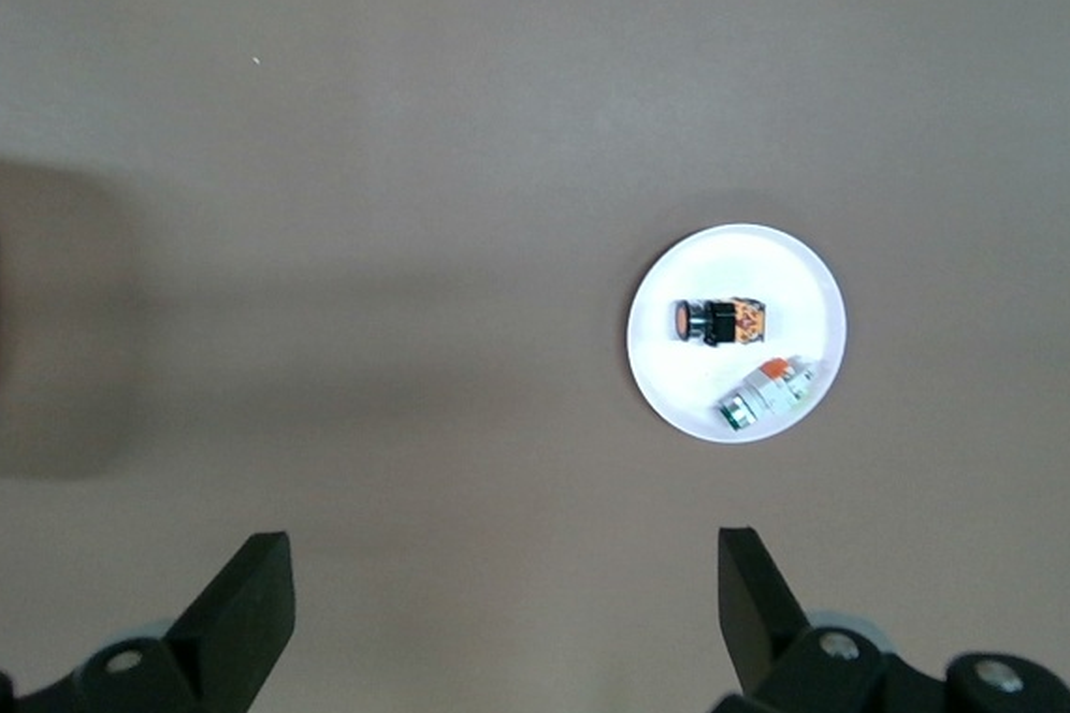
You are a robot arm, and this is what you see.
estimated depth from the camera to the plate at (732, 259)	61 cm
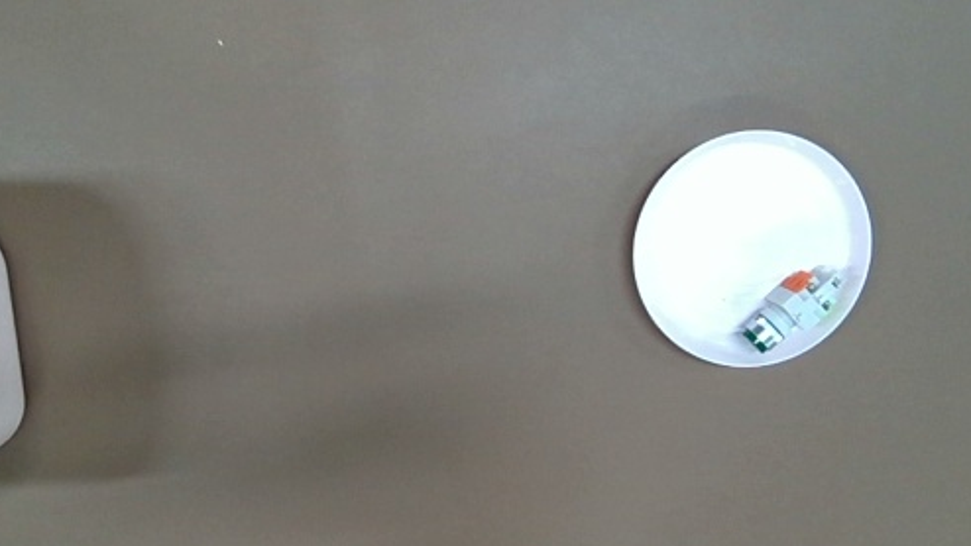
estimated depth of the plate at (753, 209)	60 cm
